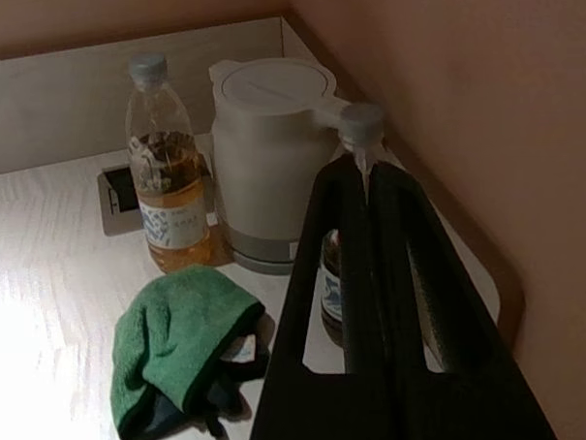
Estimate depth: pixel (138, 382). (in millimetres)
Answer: Around 540 mm.
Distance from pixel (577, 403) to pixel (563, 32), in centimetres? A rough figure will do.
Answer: I get 24 cm.
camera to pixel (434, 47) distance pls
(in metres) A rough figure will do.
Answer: Depth: 0.47 m.
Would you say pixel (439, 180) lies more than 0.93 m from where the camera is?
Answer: No
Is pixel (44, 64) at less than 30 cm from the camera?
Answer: No
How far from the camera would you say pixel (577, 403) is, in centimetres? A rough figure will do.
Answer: I'd estimate 41 cm.
